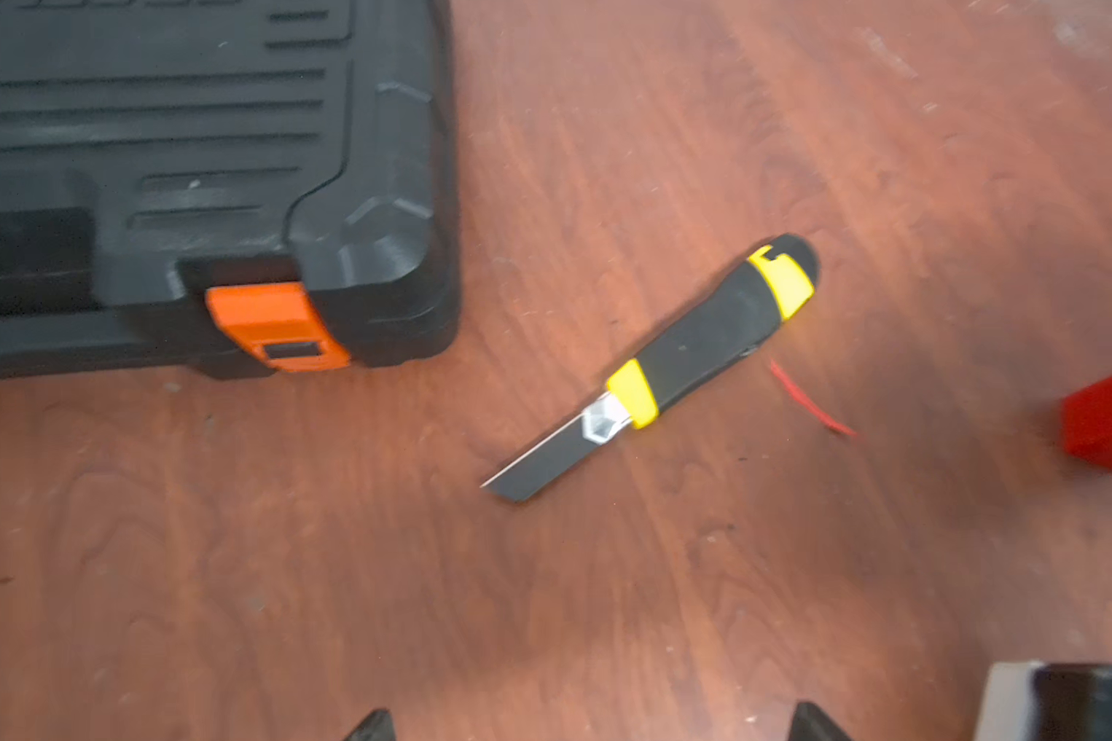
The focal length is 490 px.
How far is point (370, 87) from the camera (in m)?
0.212
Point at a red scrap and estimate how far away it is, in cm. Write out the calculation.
Pixel: (834, 424)
Opposite edges: (770, 367), (846, 435)
Apparent size = √((846 - 770)² + (435 - 367)²) = 102 px
True size ≈ 5.1 cm
Depth = focal length · true size / apparent size = 490 · 5.1 / 102 = 24.5 cm
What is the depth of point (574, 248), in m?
0.285
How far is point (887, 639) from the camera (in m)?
0.227
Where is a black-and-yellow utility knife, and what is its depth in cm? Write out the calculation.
Pixel: (765, 288)
Opposite edges: (522, 501), (812, 250)
Apparent size = √((812 - 522)² + (501 - 250)²) = 384 px
True size ≈ 20.3 cm
Depth = focal length · true size / apparent size = 490 · 20.3 / 384 = 25.9 cm
